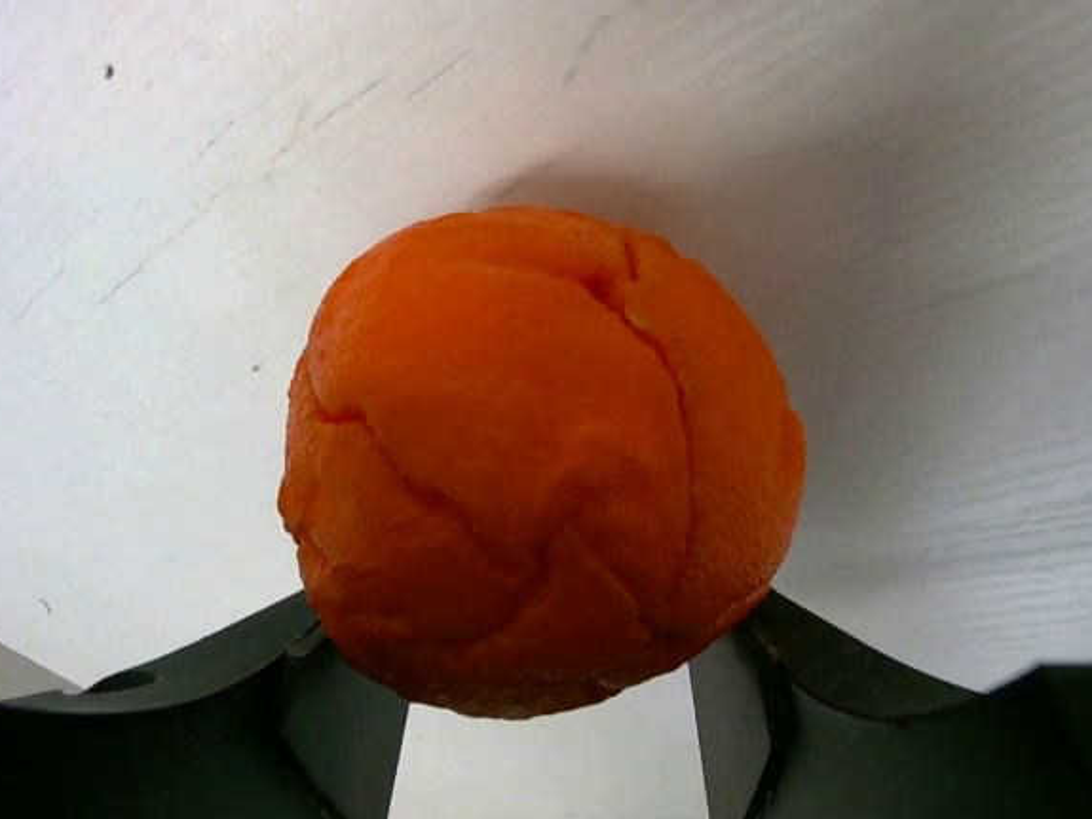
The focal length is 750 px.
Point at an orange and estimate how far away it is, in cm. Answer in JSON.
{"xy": [542, 493], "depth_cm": 7.4}
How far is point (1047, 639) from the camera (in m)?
0.164
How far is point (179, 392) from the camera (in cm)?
17.2
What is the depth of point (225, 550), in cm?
22.5
